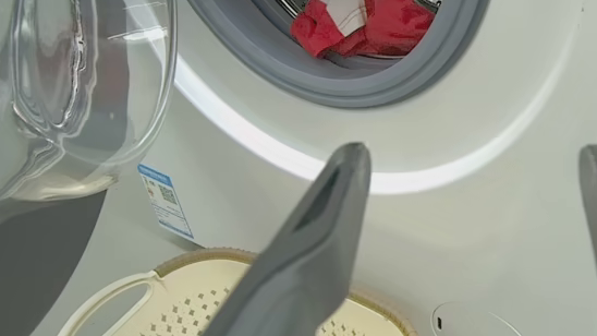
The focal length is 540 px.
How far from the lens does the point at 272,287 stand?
77mm

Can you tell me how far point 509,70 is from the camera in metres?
0.342

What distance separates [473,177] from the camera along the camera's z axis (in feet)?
1.292

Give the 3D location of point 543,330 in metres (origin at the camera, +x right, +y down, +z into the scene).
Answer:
(0.209, 0.144, 0.444)

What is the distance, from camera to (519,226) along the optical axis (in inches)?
15.49

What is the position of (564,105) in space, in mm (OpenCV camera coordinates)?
(167, -38, 311)

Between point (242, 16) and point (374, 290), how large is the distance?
30.1 centimetres

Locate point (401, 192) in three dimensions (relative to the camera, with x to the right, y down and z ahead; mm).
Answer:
(87, 22, 456)

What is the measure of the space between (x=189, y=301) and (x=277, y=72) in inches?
9.94

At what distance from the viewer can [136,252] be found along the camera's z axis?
2.640 ft

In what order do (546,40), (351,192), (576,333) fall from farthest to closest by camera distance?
(576,333) → (546,40) → (351,192)

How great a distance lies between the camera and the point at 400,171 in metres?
0.465

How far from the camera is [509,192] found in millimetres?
380

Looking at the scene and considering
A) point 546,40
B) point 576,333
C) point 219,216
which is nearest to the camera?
point 546,40

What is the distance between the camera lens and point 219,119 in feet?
1.869

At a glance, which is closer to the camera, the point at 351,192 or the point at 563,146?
the point at 351,192

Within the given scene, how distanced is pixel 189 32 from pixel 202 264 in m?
0.226

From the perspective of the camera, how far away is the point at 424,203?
44.5cm

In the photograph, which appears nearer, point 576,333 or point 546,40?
point 546,40

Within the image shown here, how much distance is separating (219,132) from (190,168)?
9.4cm

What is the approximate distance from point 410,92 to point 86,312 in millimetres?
329

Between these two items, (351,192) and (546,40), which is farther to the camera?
(546,40)

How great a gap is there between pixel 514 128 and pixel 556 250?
108 millimetres
